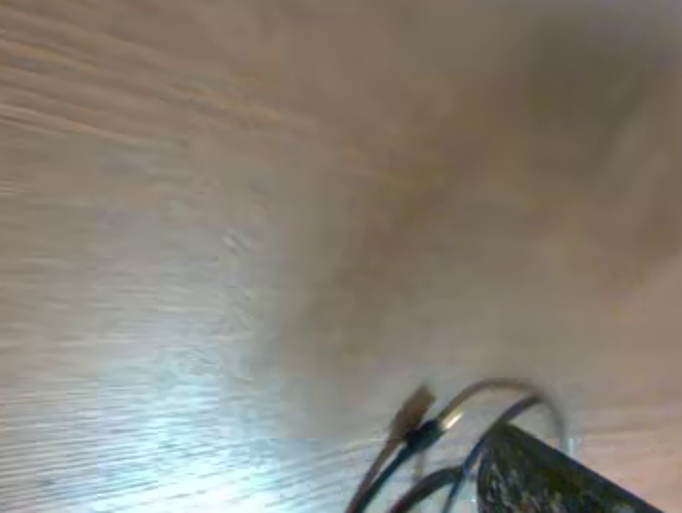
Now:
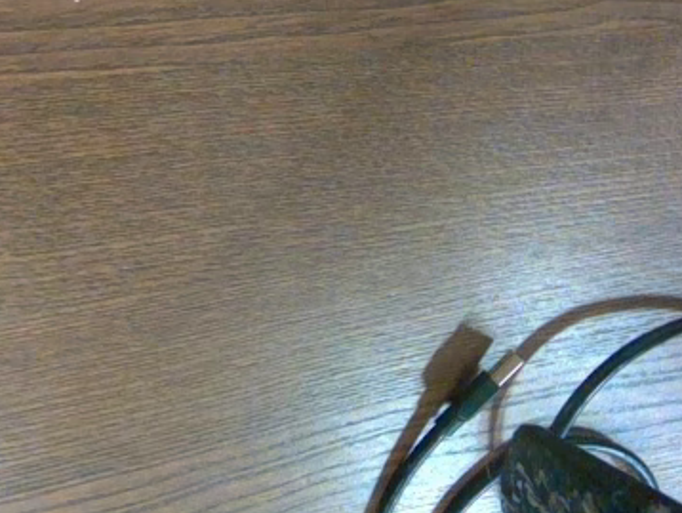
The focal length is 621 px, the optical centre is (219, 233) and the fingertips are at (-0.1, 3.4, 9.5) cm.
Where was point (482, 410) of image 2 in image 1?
[420, 450]
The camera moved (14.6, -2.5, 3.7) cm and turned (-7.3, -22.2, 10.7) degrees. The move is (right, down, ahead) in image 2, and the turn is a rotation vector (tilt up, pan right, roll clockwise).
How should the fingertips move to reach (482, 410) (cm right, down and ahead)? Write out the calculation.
Match in image 1: (420, 450)
Lens distortion: small
Without the rotation = (420, 450) rotated by (7.3, 22.2, -10.7) degrees = (768, 332)
Disparity in x = 768 - 482 = 286 px
Pixels from centre = 768 - 219 = 549 px
Depth = (focal length · move right - pixels from centre · move ahead) / disparity = (621 · 14.6 - 549 · 3.7) / 286 = (9066.6 - 2031.3) / 286 = 7035.3 / 286 = 24.6 cm
Right of the camera = (x - centre x) · depth / focal length = (482 - 219) · 24.6 / 621 = 10.4 cm
Down from the camera = (y - centre y) · depth / focal length = (410 - 233) · 24.6 / 621 = 7.0 cm
Offset = (right, down, depth) - fingertips = (10.4, 7.0, 24.6) - (-0.1, 3.4, 9.5) = (10.5, 3.6, 15.1) cm
Between the fingers? no
